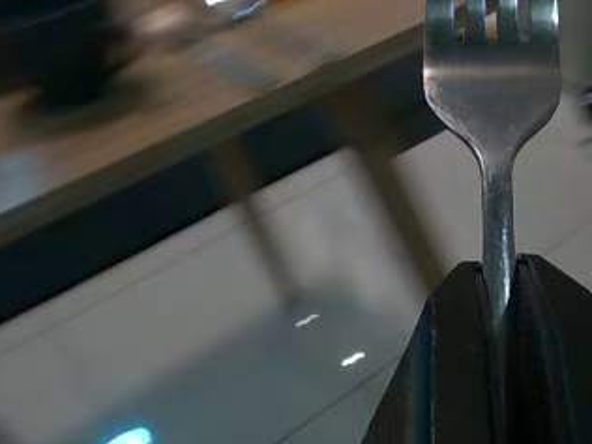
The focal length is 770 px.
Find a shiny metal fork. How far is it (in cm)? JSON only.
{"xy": [493, 90], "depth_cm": 12.7}
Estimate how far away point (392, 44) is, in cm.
54.0
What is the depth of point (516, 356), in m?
0.091
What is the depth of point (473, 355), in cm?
8.0
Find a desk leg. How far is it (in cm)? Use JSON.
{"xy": [235, 177], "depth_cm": 109.7}
